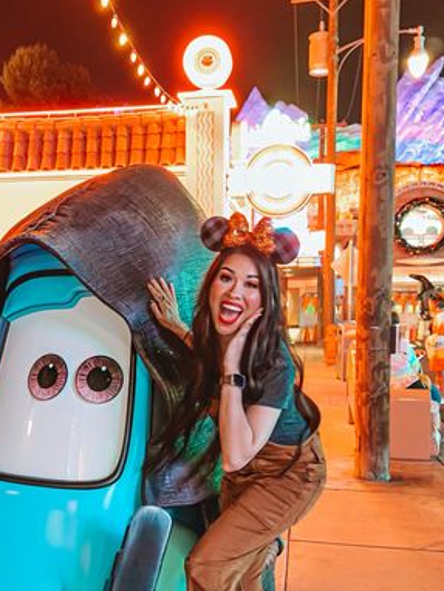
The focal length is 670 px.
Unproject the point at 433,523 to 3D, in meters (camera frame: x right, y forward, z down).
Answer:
(1.58, 4.94, 1.70)

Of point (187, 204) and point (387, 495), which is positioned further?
point (387, 495)

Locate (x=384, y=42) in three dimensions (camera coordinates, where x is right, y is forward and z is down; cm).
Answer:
(145, 622, -226)

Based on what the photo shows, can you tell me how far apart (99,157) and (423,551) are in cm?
876

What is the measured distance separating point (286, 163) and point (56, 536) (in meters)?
9.00

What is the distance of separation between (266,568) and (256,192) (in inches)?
340

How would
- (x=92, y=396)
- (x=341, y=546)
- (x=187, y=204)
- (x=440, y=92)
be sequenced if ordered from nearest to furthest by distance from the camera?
(x=92, y=396) → (x=187, y=204) → (x=341, y=546) → (x=440, y=92)

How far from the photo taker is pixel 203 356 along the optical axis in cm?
257

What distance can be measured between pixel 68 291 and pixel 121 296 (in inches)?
11.1

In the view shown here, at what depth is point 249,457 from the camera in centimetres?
228

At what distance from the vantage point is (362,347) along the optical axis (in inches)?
242

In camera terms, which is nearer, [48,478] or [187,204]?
[48,478]

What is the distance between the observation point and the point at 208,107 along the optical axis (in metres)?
11.2

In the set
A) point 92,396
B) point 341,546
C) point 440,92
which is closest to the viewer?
point 92,396

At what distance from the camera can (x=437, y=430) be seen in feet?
23.8

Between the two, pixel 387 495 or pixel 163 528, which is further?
pixel 387 495

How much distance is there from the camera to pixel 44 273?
2975 millimetres

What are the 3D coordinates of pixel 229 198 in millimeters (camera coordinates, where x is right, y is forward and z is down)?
(135, 12259, -1732)

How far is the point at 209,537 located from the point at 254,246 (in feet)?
3.46

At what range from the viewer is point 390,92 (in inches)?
245

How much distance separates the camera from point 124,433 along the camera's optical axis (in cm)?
280

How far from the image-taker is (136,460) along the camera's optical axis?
2806 millimetres

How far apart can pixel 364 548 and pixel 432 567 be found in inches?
19.4
